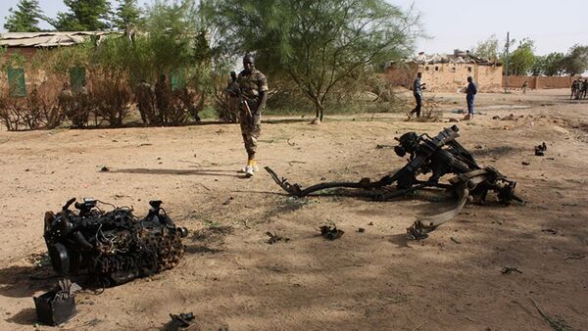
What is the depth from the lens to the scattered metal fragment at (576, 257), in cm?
380.6
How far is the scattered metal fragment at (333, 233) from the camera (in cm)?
429.3
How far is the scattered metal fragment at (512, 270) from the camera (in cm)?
355.0
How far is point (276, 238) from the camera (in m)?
4.305
